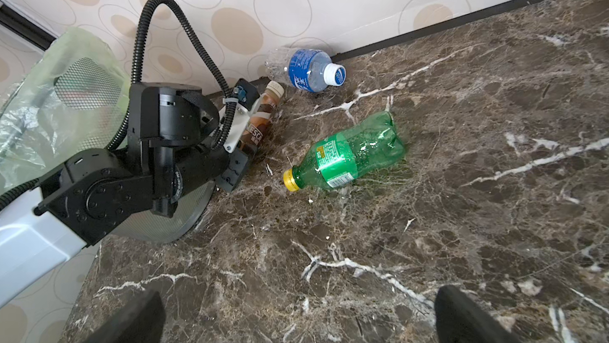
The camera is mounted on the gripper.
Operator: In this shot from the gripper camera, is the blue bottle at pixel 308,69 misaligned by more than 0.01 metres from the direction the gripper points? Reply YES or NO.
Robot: YES
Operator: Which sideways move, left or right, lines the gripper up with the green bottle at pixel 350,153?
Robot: right
